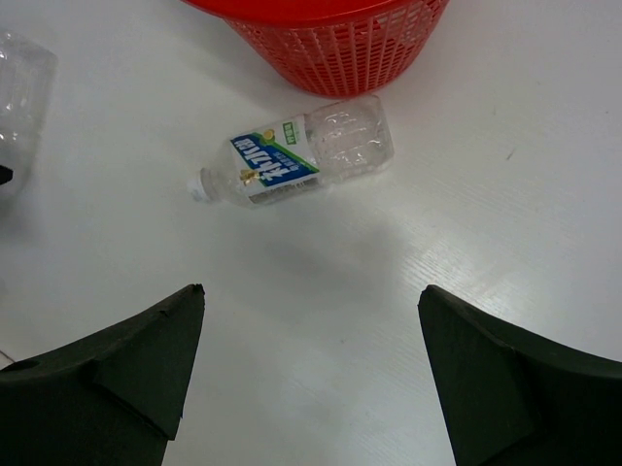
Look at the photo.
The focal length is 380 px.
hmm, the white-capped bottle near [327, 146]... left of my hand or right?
Aligning the TCP with the white-capped bottle near [327, 146] requires a shift to the right.
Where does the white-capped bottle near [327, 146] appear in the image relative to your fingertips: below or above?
The white-capped bottle near [327, 146] appears above the fingertips in the image.
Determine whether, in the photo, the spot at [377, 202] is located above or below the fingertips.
In the photo, the spot at [377, 202] is above the fingertips.
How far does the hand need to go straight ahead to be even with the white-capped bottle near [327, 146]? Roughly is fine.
The forward offset of the white-capped bottle near [327, 146] from the gripper's fingertips along the approach axis is 0.19 metres.
